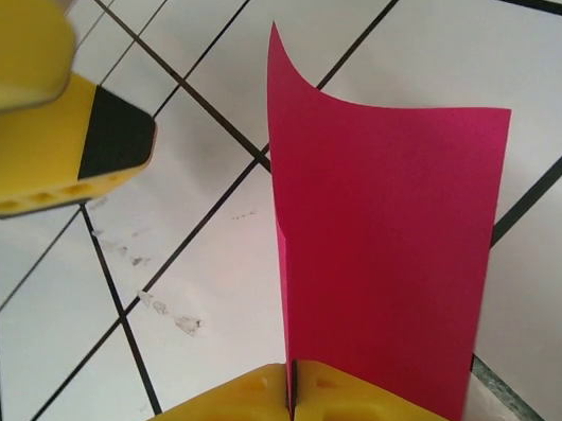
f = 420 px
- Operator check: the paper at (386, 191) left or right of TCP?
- right
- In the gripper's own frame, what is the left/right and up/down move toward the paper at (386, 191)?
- right by 3.1 cm and up by 2.3 cm
